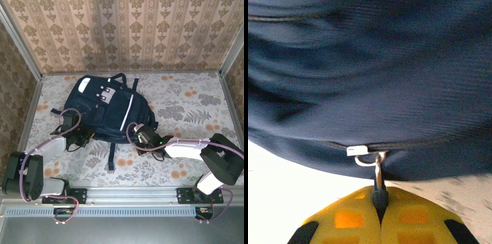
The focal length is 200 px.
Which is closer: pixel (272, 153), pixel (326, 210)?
pixel (326, 210)
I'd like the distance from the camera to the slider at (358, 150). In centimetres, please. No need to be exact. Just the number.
10
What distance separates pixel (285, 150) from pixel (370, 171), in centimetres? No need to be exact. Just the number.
5
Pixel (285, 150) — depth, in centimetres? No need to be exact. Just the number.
12
